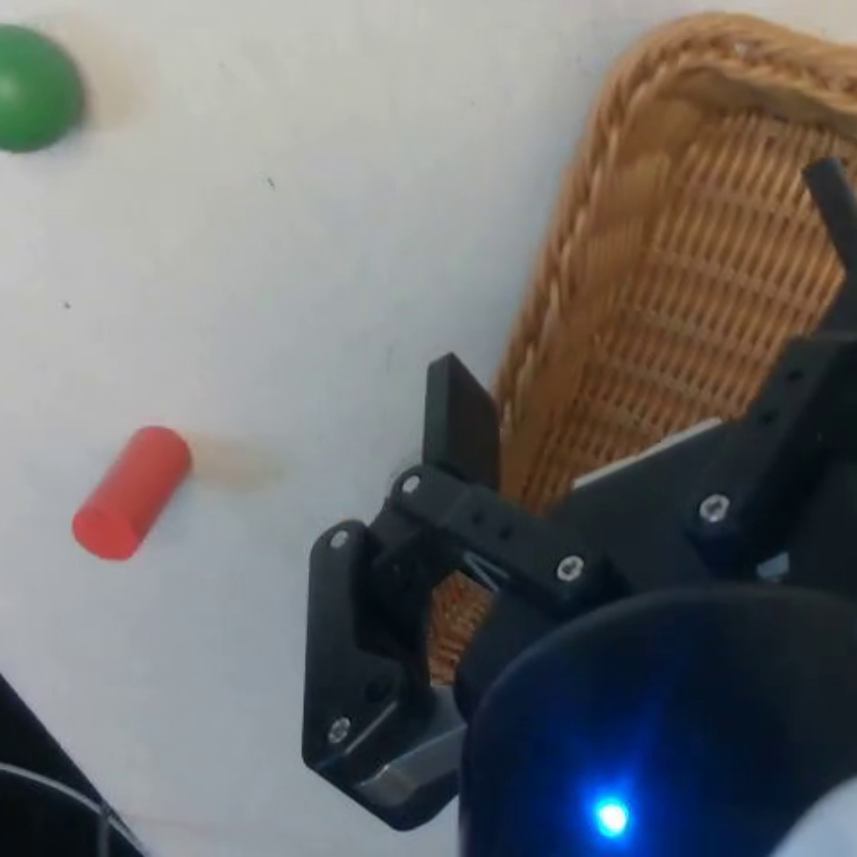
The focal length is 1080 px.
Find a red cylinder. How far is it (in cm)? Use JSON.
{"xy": [115, 518], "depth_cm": 45.7}
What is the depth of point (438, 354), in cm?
45.7
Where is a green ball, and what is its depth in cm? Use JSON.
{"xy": [13, 84], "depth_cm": 37.7}
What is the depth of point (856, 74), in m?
0.315
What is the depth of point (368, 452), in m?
0.493
